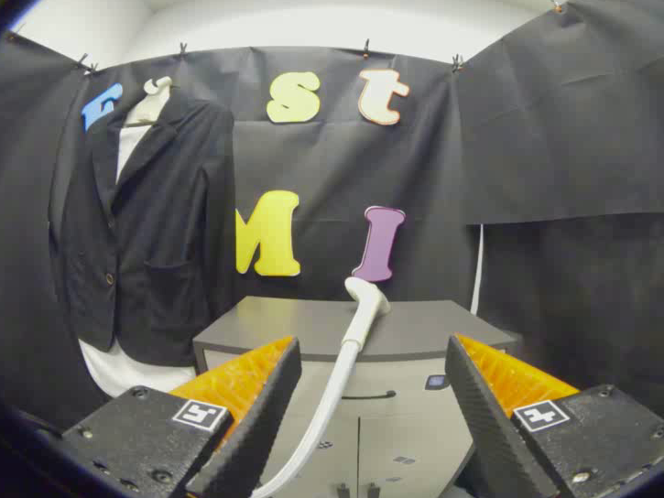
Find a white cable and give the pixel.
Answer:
[327,403]

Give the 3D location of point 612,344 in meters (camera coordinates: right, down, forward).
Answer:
(0.571, 0.260, 0.371)

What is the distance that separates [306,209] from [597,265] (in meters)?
0.82

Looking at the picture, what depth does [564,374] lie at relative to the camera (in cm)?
49.4

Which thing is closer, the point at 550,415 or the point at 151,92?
the point at 550,415

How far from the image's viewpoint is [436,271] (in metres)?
0.95

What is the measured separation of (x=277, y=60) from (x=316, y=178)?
22.79 inches

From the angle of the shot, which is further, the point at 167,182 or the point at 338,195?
the point at 338,195

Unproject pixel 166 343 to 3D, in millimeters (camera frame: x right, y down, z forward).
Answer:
(-338, 220, 490)

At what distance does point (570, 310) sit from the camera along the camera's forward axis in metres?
0.51

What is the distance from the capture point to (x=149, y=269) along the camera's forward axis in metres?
0.48

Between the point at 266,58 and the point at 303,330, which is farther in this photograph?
the point at 266,58

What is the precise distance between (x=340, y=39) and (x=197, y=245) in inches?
40.73

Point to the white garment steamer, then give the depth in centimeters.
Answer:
(354,330), 42.0 centimeters

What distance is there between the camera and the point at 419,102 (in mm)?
891

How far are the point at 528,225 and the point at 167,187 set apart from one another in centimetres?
85.7

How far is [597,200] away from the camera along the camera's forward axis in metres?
0.39

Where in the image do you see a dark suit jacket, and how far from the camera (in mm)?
(146, 231), 482 mm

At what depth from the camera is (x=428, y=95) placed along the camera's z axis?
2.906 ft

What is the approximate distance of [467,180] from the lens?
2.803 ft
